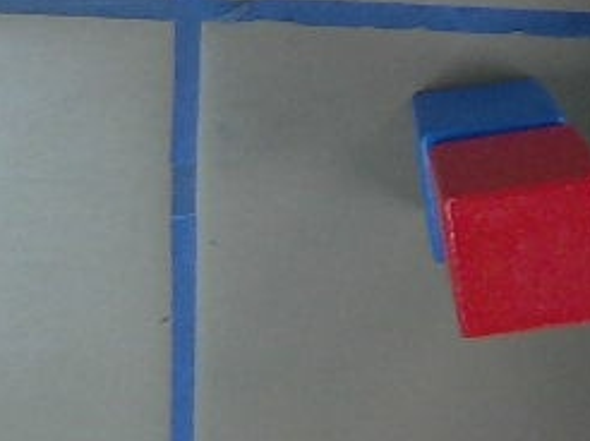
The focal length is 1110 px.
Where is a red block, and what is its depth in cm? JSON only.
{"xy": [524, 195], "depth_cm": 33.1}
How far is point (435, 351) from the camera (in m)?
0.454
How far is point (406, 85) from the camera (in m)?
0.420
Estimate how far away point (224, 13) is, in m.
0.415
